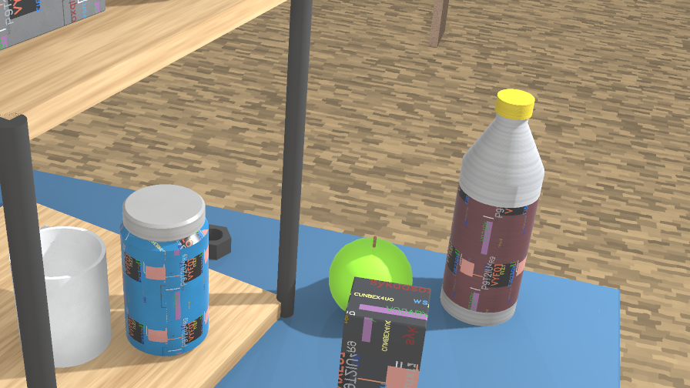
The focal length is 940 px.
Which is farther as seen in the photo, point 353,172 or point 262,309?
point 353,172

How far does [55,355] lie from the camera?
711 millimetres

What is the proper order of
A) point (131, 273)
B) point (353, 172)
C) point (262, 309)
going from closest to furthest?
1. point (131, 273)
2. point (262, 309)
3. point (353, 172)

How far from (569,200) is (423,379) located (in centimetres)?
221.4

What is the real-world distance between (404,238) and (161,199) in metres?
1.958

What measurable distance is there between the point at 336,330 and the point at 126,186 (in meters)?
2.053

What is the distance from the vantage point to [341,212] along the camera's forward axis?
8.936 ft

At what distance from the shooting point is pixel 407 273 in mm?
799

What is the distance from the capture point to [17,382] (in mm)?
700

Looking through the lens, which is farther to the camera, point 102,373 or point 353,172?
point 353,172

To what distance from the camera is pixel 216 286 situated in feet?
2.687

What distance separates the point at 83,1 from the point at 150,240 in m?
0.195

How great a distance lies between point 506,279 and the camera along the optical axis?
2.633ft

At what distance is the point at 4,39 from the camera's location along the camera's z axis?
19.92 inches

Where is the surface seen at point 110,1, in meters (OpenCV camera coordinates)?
(-0.146, -0.120, 0.583)

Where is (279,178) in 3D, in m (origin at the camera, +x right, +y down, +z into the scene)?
(-0.198, -0.046, 2.858)

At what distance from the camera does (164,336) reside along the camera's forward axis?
2.359ft

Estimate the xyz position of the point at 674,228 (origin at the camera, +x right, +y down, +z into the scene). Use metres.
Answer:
(0.978, 0.102, 2.787)

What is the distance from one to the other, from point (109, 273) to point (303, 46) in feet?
0.938

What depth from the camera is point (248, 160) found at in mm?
2941

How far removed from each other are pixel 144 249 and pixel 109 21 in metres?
0.189

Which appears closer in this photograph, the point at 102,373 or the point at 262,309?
the point at 102,373

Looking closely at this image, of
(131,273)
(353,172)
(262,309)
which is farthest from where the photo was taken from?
(353,172)
